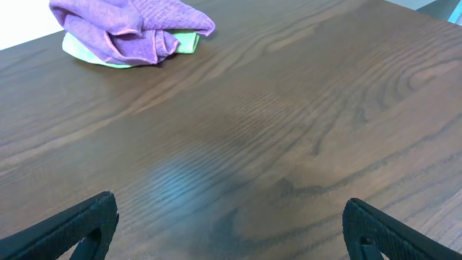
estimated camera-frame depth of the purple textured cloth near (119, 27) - 31.6 cm
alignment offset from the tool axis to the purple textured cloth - left: 15.1 cm, then up: 6.5 cm
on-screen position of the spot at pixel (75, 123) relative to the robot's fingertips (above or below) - above
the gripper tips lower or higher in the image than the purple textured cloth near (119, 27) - lower
